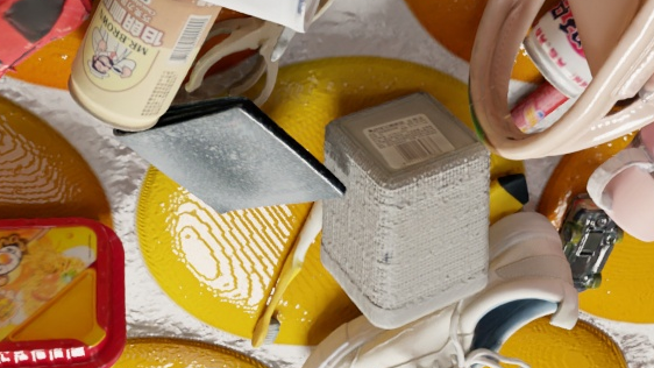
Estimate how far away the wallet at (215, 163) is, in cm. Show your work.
Edge pixels: (115, 132), (343, 195)
Actual size ≈ 14.3 cm
Size in the image = √((343 - 115)² + (195 - 132)²) = 237 px
Focal length ≈ 1070 px
Depth = focal length × actual size / size in the image = 1070 × 14.3 / 237 = 64.6 cm
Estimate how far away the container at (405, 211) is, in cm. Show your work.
Edge pixels: (406, 95), (405, 325)
Actual size ≈ 14.6 cm
Size in the image = √((406 - 405)² + (325 - 95)²) = 230 px
Depth = focal length × actual size / size in the image = 1070 × 14.6 / 230 = 67.9 cm
